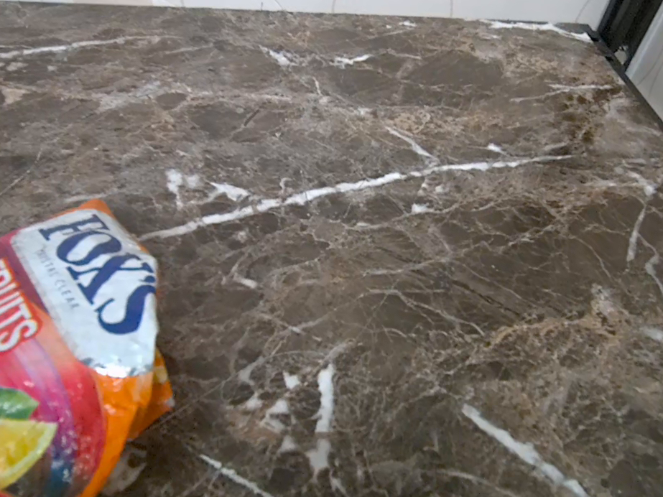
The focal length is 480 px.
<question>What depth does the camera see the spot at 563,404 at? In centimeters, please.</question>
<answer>18.2 centimeters.</answer>
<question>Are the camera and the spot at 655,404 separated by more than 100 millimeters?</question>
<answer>Yes.</answer>
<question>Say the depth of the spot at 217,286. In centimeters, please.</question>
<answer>21.0 centimeters.</answer>
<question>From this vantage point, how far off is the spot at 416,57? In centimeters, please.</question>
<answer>34.0 centimeters.</answer>
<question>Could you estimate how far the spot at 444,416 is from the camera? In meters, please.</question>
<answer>0.177 meters.</answer>
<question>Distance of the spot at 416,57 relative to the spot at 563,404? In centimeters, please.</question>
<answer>24.3 centimeters.</answer>
